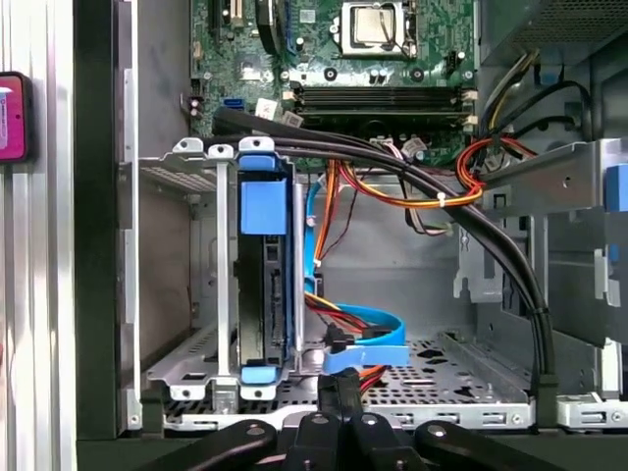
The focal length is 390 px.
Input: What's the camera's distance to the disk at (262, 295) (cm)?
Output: Around 19.6 cm.
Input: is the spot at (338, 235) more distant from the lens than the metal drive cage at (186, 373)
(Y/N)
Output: Y.
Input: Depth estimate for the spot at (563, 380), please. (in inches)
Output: Around 8.4 in.
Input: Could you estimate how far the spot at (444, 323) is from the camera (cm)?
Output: Around 34.9 cm.
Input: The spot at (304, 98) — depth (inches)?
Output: Around 12.7 in.
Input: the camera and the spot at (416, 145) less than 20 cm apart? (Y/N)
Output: N.
